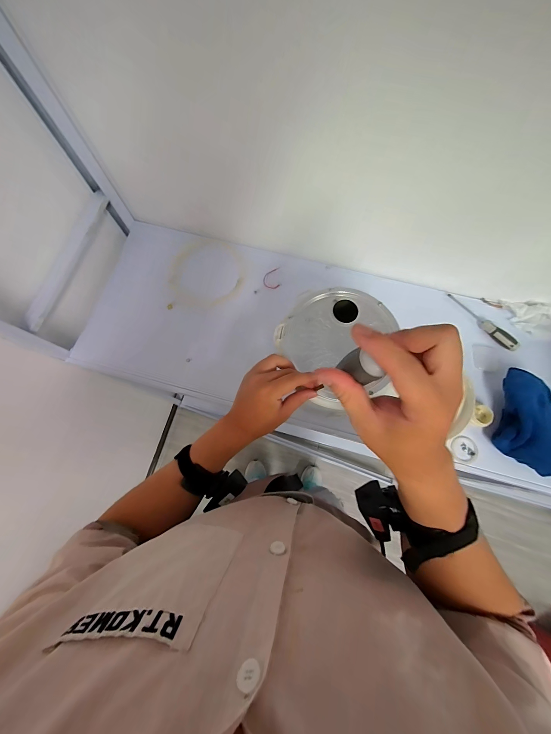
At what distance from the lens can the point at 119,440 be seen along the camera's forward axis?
0.836 metres

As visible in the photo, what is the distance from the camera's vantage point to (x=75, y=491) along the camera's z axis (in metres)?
0.771

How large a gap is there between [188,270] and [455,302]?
0.643 meters

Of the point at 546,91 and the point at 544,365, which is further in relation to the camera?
the point at 544,365

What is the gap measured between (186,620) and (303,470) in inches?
52.71

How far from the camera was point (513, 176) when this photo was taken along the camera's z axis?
56.9 cm

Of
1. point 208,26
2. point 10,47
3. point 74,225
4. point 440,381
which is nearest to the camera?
point 440,381

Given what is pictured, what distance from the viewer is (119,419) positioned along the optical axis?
0.821 meters

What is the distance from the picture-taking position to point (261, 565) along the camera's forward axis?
250 millimetres

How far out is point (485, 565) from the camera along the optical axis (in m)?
0.294

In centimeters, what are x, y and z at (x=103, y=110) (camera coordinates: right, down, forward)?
(-32.2, -47.9, 51.7)

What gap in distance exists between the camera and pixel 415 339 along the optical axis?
0.638 feet

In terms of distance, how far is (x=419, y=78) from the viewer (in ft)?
1.817

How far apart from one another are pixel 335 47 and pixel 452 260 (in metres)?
0.505

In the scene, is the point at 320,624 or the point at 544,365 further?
the point at 544,365

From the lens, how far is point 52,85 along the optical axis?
457 mm

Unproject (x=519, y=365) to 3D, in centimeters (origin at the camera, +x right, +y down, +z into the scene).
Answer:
(54.4, -0.2, 61.6)

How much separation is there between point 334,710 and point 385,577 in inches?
5.32

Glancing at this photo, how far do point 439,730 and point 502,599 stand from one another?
6.79 inches

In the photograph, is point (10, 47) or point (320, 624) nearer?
point (320, 624)

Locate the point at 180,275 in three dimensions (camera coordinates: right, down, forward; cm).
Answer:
(-22.6, -21.9, 65.8)

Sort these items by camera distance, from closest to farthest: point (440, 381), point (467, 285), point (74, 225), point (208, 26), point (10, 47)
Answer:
point (440, 381) → point (10, 47) → point (208, 26) → point (74, 225) → point (467, 285)

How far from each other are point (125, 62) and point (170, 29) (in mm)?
95
